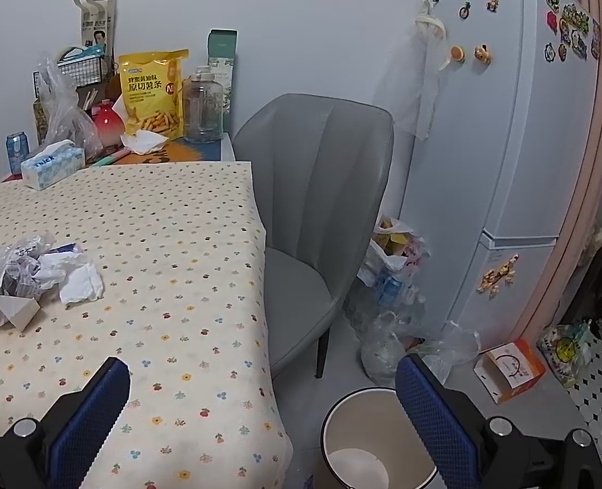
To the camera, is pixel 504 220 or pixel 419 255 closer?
pixel 504 220

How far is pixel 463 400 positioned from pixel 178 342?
0.262 m

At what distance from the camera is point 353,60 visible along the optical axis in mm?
1110

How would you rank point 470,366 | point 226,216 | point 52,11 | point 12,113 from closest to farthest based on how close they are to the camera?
point 226,216 → point 52,11 → point 12,113 → point 470,366

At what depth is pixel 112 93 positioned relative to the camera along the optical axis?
0.905 m

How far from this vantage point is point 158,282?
354 mm

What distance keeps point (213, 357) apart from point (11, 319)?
20.7 centimetres

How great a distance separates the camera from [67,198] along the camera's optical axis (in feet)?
1.745

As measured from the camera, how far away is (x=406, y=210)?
1.394 meters

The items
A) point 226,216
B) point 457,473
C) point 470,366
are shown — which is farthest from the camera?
point 470,366

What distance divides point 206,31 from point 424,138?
842mm

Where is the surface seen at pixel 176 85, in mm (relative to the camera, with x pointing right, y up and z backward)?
(-356, 483, -874)

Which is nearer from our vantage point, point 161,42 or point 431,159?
point 161,42

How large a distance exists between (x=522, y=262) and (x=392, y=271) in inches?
19.93

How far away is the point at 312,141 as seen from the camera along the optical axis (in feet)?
3.006

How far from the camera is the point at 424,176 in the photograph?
1253 mm

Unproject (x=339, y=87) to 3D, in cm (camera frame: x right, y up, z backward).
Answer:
(15.3, 58.1, -115.3)

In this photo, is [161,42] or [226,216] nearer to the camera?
[226,216]

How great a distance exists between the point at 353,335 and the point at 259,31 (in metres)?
1.219

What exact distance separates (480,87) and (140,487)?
119.4cm

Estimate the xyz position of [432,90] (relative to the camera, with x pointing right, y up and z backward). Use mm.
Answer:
(476, 542, -1038)

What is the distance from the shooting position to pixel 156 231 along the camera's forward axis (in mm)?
454

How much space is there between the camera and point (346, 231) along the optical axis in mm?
823
